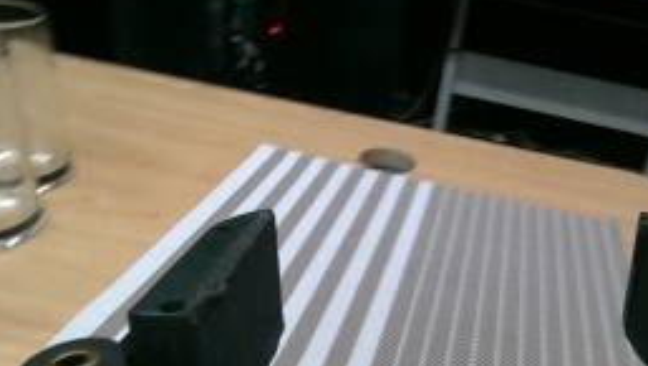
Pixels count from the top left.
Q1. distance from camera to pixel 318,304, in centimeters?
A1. approx. 31.0 cm

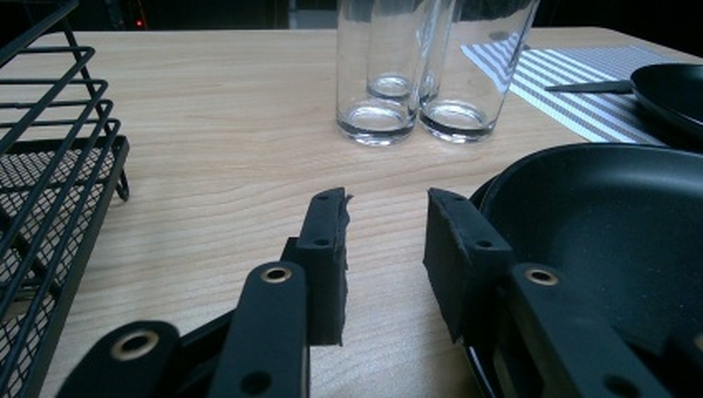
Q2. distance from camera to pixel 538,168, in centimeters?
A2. approx. 17.6 cm

